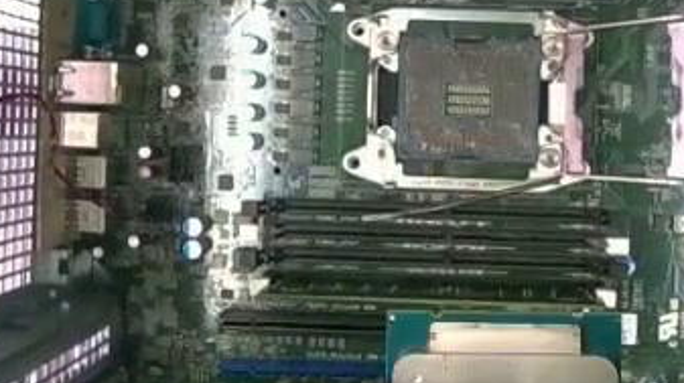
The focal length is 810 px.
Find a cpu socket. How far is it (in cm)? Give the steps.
Position in the image: (473, 90)
Endpoints: (368, 99), (575, 99)
Apparent size = 575 - 368 = 207 px
Physical size ≈ 8.7 cm
Depth = focal length × physical size / apparent size = 810 × 8.7 / 207 = 34.0 cm
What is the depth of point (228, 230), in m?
0.340
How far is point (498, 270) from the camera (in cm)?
33.8
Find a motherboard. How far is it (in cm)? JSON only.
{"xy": [358, 102], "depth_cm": 34.1}
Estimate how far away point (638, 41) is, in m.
0.343
